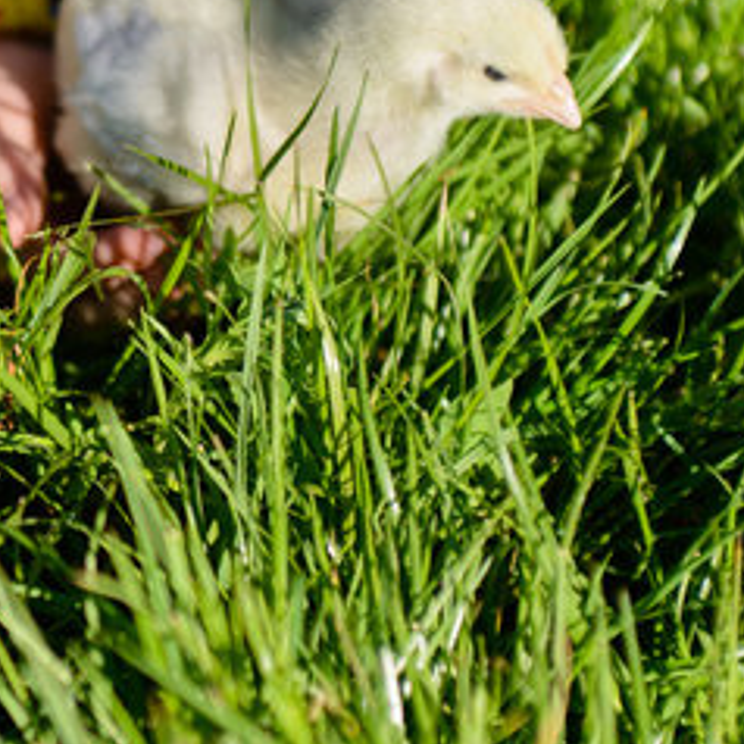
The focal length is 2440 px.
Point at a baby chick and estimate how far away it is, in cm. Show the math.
Pixel: (289, 70)
Opposite edges: (57, 76), (564, 64)
Size in pixels = √((564 − 57)² + (76 − 64)²) = 507 px
Physical size ≈ 11.1 cm
Distance from the camera = focal length × physical size / size in pixels = 2440 × 11.1 / 507 = 53.4 cm
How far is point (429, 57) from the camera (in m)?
0.521
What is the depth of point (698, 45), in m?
0.592
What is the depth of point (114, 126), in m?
0.548
